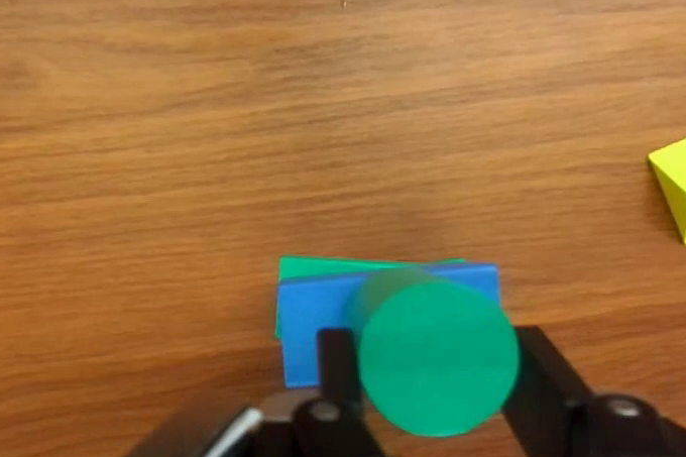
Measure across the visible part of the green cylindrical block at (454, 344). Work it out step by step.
Physical size: about 3.2 cm
Endpoints: (359, 366), (514, 331)
Size in pixels = sqrt((514 - 359)^2 + (366 - 331)^2) = 159 px
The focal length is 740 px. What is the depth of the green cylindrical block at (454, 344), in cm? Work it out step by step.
Depth = focal length * physical size / size in pixels = 740 * 3.2 / 159 = 14.9 cm
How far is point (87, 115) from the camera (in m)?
0.309
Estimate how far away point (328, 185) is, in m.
0.309
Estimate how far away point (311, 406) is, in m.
0.126
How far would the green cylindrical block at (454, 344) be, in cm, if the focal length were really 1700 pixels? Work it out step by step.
Depth = focal length * physical size / size in pixels = 1700 * 3.2 / 159 = 34.2 cm
